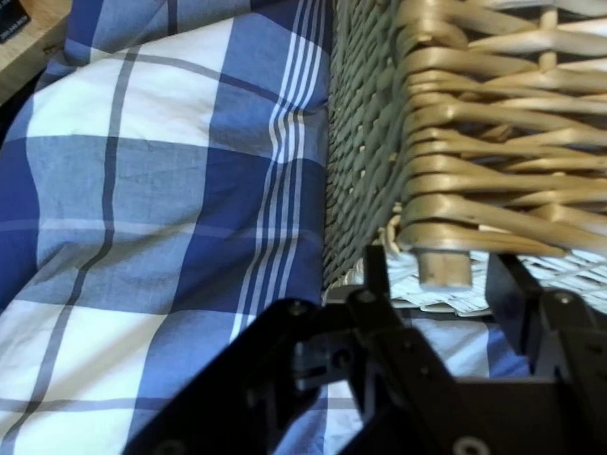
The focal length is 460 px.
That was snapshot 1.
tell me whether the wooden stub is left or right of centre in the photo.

Right.

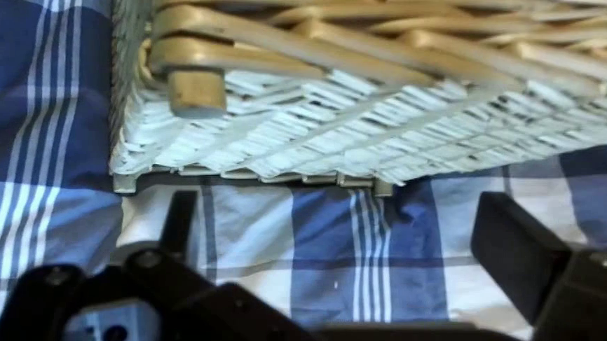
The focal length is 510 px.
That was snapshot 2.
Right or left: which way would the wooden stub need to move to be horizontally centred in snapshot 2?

Right.

